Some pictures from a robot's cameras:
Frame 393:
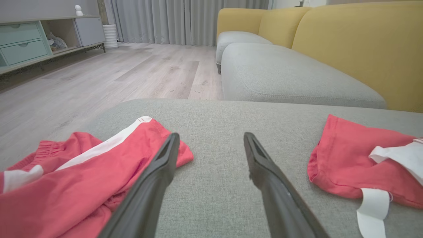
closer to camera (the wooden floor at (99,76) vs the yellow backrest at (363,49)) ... yellow backrest
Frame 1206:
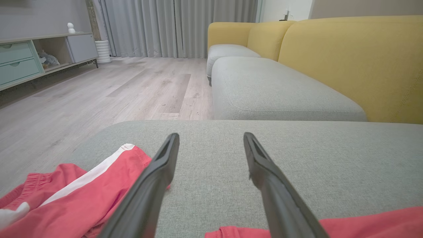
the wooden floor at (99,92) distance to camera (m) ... 1.60
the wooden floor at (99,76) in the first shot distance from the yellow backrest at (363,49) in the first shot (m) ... 2.03
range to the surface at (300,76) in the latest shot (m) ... 0.91
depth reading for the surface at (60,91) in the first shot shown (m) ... 1.26
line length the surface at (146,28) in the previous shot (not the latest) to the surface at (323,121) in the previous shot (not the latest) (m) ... 3.84
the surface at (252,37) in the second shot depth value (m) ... 2.30
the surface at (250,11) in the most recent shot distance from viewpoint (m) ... 3.12
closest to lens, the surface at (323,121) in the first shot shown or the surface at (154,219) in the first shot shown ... surface at (154,219) in the first shot shown
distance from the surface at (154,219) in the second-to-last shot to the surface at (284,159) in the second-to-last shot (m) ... 0.20
